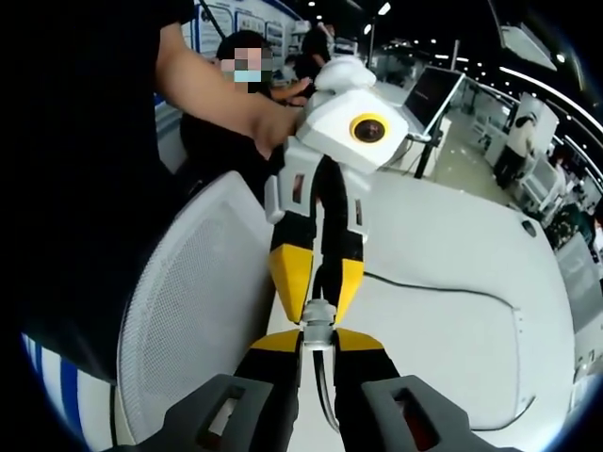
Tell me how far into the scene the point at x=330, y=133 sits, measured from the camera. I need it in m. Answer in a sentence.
The point at x=330, y=133 appears at a camera distance of 0.129 m.
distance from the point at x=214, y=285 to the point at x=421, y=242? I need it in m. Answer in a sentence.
Taking depth into account, the point at x=214, y=285 and the point at x=421, y=242 are 0.427 m apart.
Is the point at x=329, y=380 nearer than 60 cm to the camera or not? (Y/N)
Y.
